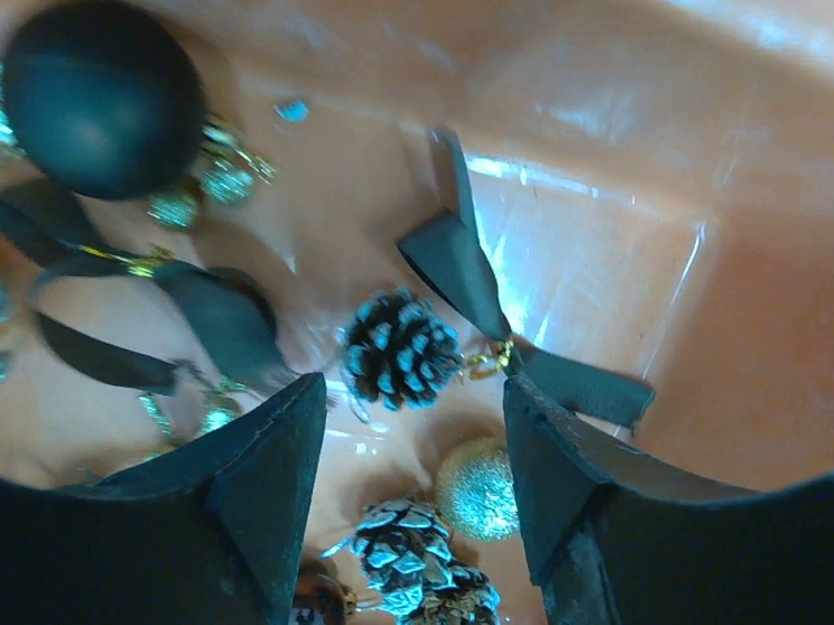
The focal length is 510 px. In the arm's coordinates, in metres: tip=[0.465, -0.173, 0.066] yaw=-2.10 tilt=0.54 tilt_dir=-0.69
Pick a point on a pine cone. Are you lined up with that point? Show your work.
Pine cone: at (398, 348)
Going straight down, the gripper lands at: (411, 376)
Offset right in the image ≈ -0.003 m
Offset up in the image ≈ 0.007 m
Image right, in the arm's axes = (cos(yaw), sin(yaw)) = (cos(-2.10), sin(-2.10)) = (-0.505, -0.863)
Image up, in the arm's axes = (-sin(yaw), cos(yaw)) = (0.863, -0.505)
Move = offset right × image right + offset up × image up = -0.003 × (-0.505, -0.863) + 0.007 × (0.863, -0.505) = (0.008, -0.001) m
Target = tip + move = (0.465, -0.173) + (0.008, -0.001) = (0.473, -0.174) m
Length of the move = √(0.008² + (-0.001)²) = 0.008 m
Lined up (within 0.02 m)? 0.008 < 0.02, so yes
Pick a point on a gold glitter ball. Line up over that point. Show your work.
Gold glitter ball: at (477, 487)
Going straight down, the gripper lands at: (411, 376)
Offset right in the image ≈ 0.025 m
Offset up in the image ≈ -0.049 m
Image right, in the arm's axes = (cos(yaw), sin(yaw)) = (cos(-2.10), sin(-2.10)) = (-0.505, -0.863)
Image up, in the arm's axes = (-sin(yaw), cos(yaw)) = (0.863, -0.505)
Move = offset right × image right + offset up × image up = 0.025 × (-0.505, -0.863) + (-0.049) × (0.863, -0.505) = (-0.055, 0.003) m
Target = tip + move = (0.465, -0.173) + (-0.055, 0.003) = (0.410, -0.170) m
Length of the move = √((-0.055)² + 0.003²) = 0.055 m
Lined up before the move (within 0.02 m)? 0.055 ≥ 0.02, so no
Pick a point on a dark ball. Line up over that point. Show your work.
Dark ball: at (102, 99)
Going straight down, the gripper lands at: (411, 376)
Offset right in the image ≈ -0.072 m
Offset up in the image ≈ 0.075 m
Image right, in the arm's axes = (cos(yaw), sin(yaw)) = (cos(-2.10), sin(-2.10)) = (-0.505, -0.863)
Image up, in the arm's axes = (-sin(yaw), cos(yaw)) = (0.863, -0.505)
Move = offset right × image right + offset up × image up = -0.072 × (-0.505, -0.863) + 0.075 × (0.863, -0.505) = (0.101, 0.024) m
Target = tip + move = (0.465, -0.173) + (0.101, 0.024) = (0.566, -0.149) m
Length of the move = √(0.101² + 0.024²) = 0.104 m
Lined up before the move (within 0.02 m)? 0.104 ≥ 0.02, so no
